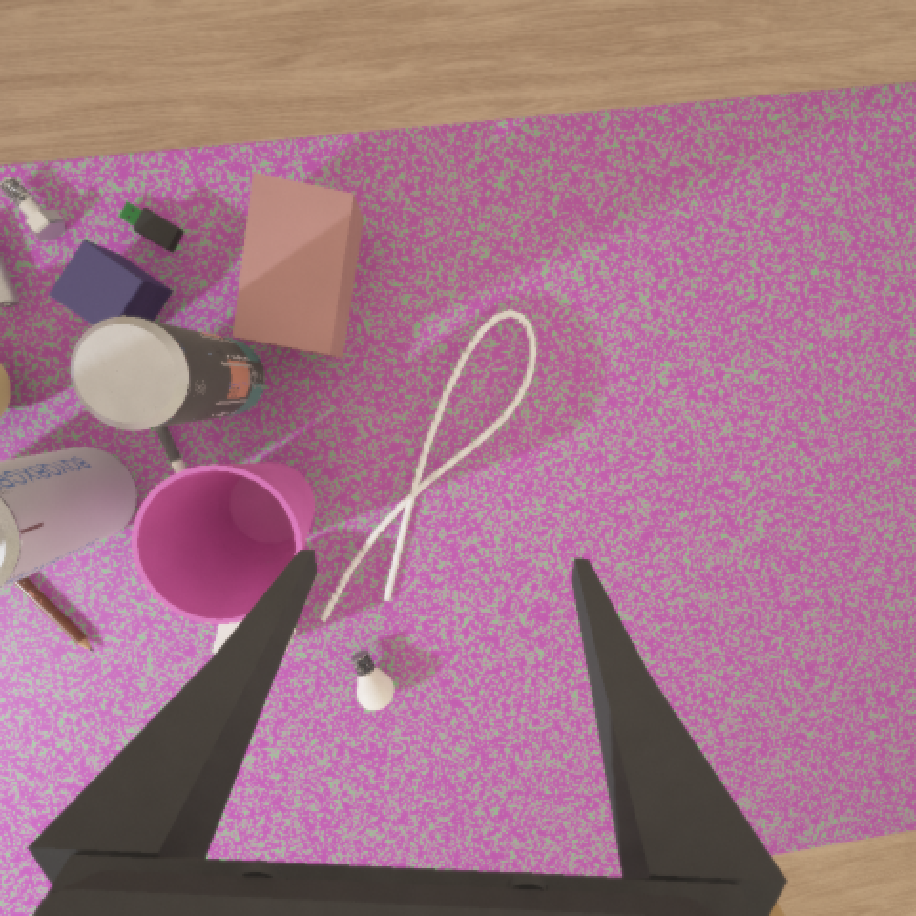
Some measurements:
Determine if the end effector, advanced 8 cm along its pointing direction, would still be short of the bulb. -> Yes
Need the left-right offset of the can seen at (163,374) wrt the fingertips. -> I'd say 13.9 cm to the left.
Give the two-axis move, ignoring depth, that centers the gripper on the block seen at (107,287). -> Move 22.1 cm to the left and 2.9 cm up.
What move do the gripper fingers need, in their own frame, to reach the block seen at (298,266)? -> Looks like 10.4 cm to the left, 4.1 cm up and 22.5 cm forward.
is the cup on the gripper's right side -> No
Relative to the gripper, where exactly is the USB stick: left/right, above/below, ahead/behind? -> 21.0 cm to the left, 5.9 cm up and 26.5 cm forward to reach the USB stick.
